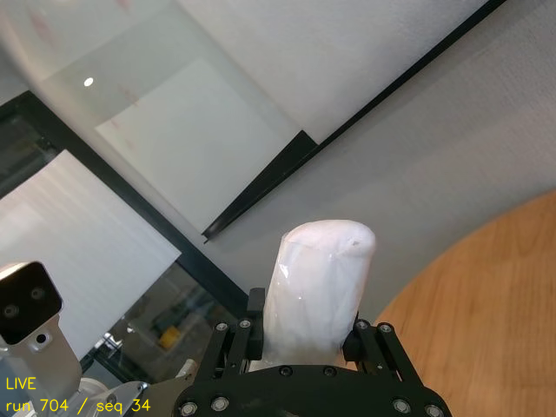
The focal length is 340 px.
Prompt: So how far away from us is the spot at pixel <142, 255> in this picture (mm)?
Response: Approximately 2155 mm.

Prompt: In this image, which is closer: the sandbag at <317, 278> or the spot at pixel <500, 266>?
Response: The sandbag at <317, 278> is in front.

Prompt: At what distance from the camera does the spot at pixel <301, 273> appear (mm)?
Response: Depth: 131 mm.

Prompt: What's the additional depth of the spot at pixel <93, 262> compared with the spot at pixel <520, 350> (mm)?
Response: It's 1733 mm deeper.

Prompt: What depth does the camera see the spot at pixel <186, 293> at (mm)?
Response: I'd say 2382 mm.

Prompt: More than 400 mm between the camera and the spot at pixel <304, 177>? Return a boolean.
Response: True

